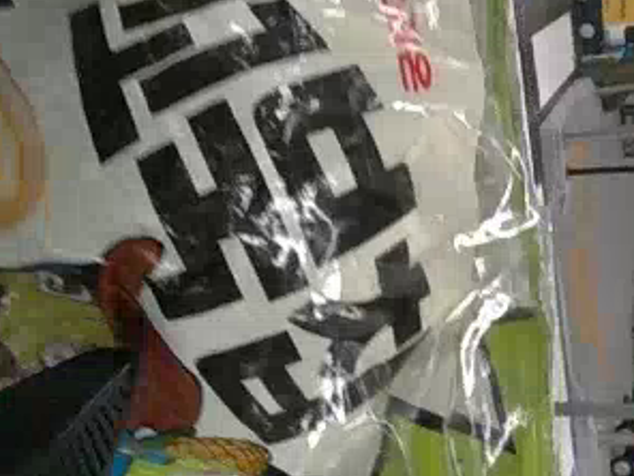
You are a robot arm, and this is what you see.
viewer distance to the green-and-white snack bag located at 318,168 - 0.174 m
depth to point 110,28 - 0.179 m
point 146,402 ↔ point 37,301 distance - 0.031 m
